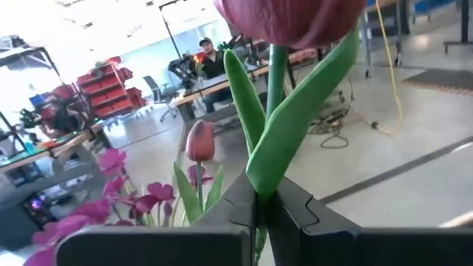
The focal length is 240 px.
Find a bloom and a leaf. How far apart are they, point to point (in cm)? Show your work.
Bloom: at (201, 143), depth ≈ 24.7 cm
Leaf: at (293, 115), depth ≈ 7.6 cm
Offset in the image plane ≈ 5.7 cm
Depth offset = 24.7 − 7.6 = 17.1 cm
Straight-line distance = √(offset in the image plane² + depth offset²) = √(5.7² + 17.1²) = 18.0 cm
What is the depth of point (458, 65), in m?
2.995
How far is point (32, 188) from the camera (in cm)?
259.5
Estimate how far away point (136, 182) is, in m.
2.963
